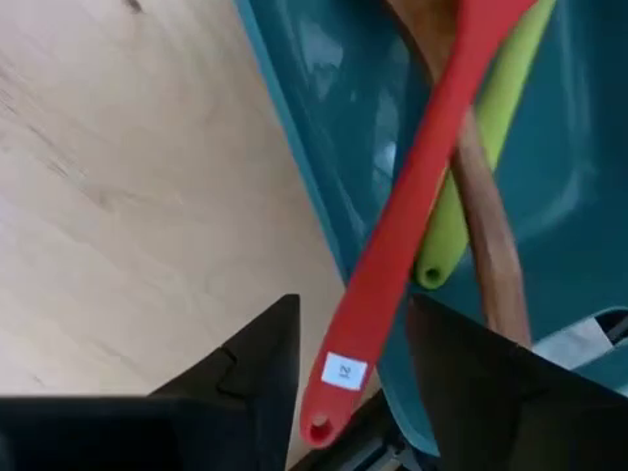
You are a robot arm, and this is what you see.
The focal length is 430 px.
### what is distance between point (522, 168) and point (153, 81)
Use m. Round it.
Roughly 0.16 m.

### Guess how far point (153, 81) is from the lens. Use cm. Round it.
Maybe 15 cm.

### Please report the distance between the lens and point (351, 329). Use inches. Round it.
Roughly 5 in from the viewpoint.

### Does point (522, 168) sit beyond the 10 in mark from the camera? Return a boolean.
false

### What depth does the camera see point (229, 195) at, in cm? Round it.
It's about 17 cm away.

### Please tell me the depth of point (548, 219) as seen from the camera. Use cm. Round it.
I'd say 20 cm.

